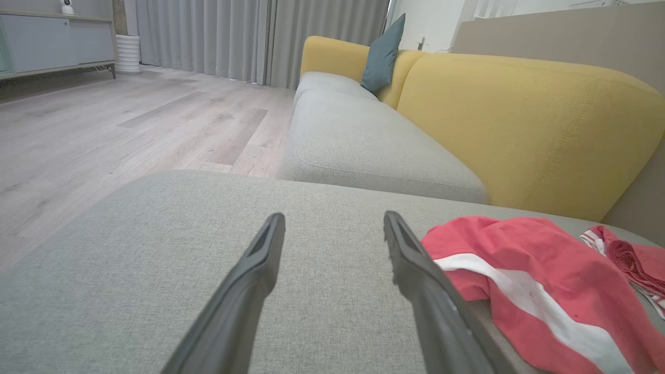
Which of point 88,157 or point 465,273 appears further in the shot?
point 88,157

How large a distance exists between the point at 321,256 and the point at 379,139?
1.798ft

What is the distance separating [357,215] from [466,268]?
163 mm

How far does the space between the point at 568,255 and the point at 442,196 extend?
0.425m

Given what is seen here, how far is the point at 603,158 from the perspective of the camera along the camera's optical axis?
0.571 meters

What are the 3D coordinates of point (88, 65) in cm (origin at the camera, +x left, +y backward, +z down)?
(198.1, -195.0, -108.1)

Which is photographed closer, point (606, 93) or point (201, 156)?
point (606, 93)

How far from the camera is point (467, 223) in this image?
0.877 ft

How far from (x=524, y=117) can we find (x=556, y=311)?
647 millimetres

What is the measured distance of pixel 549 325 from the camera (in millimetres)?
195

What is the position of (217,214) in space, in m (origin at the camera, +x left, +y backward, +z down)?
(0.143, -0.317, 0.020)

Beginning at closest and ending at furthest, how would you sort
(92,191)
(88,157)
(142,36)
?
1. (92,191)
2. (88,157)
3. (142,36)

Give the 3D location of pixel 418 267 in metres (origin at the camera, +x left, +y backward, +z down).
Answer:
(-0.026, -0.076, 0.021)

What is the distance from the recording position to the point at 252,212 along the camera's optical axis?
0.329m

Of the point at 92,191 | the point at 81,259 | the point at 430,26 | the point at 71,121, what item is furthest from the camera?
the point at 430,26

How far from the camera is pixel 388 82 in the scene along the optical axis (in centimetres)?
170.4

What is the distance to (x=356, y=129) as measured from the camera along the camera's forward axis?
792 millimetres

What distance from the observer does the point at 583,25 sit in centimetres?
81.2

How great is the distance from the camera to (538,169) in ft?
2.013

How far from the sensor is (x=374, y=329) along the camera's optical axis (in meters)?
0.214

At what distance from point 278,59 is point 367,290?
3.683 meters

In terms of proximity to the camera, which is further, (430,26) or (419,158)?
(430,26)

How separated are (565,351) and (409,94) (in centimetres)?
144.4
